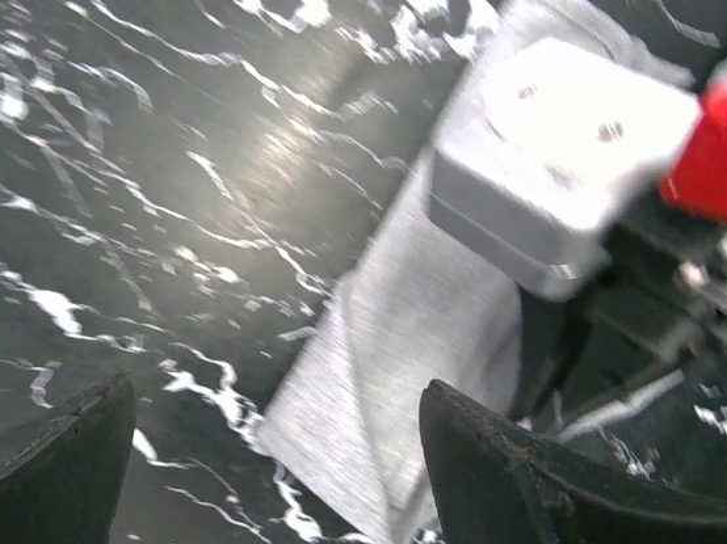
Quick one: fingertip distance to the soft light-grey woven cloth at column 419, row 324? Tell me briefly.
0.136 meters from the fingertips.
